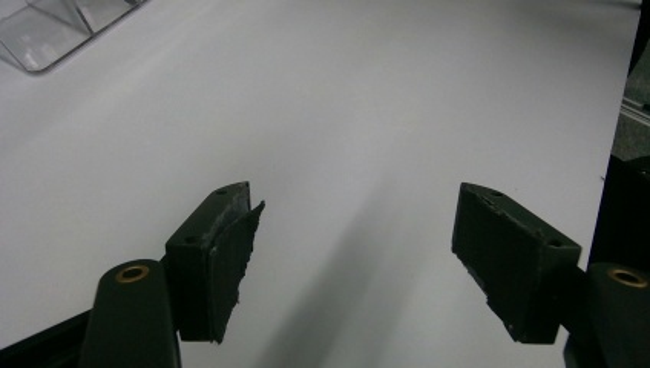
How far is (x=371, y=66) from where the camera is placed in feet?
0.74

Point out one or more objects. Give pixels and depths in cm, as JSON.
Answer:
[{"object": "holder", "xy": [46, 29], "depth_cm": 21.4}]

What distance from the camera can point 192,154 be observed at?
181 mm

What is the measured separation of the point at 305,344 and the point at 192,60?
183 mm

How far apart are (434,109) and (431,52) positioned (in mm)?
53

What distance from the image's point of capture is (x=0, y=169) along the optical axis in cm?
16.8

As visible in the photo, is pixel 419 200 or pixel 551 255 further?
pixel 419 200

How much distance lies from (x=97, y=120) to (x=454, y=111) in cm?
21.3

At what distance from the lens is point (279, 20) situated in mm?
240

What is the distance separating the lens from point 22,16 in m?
0.22

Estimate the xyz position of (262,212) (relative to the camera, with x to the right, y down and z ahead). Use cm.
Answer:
(-3.1, 1.4, 16.8)

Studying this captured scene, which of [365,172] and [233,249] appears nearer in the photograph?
[233,249]

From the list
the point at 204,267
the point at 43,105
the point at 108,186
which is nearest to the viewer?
the point at 204,267

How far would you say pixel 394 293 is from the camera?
0.507ft

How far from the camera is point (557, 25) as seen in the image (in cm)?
26.6

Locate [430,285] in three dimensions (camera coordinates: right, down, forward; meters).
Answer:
(0.050, 0.048, 0.157)

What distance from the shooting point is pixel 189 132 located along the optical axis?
188mm

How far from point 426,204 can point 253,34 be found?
16.4 cm
